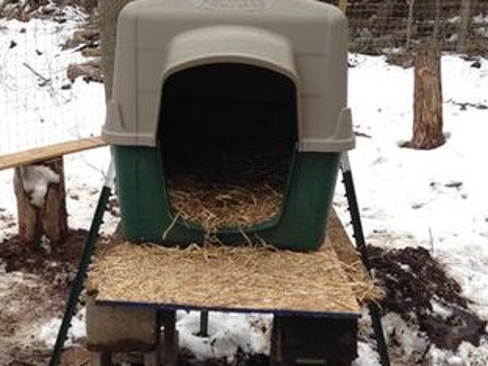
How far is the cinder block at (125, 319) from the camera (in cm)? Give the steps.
Endpoints: (85, 322), (157, 322)
Actual span ≈ 23.8 cm
Span in pixels = 157 - 85 = 72 px
Focal length ≈ 710 px
Distance = focal length * actual span / span in pixels = 710 * 23.8 / 72 = 234.7 cm
